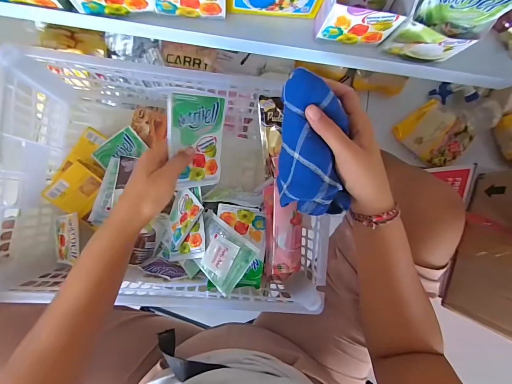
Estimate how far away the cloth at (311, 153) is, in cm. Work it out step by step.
Opposite edges: (309, 70), (311, 215)
Physical size: about 14.9 cm
Size in pixels = sqrt((311 - 309)^2 + (215 - 70)^2) = 145 px
Focal length: about 280 px
Distance = focal length * physical size / size in pixels = 280 * 14.9 / 145 = 28.8 cm
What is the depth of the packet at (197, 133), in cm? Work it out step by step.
Opposite edges: (195, 93), (189, 187)
Physical size: about 11.7 cm
Size in pixels = sqrt((195 - 189)^2 + (187 - 93)^2) = 94 px
Distance = focal length * physical size / size in pixels = 280 * 11.7 / 94 = 34.9 cm
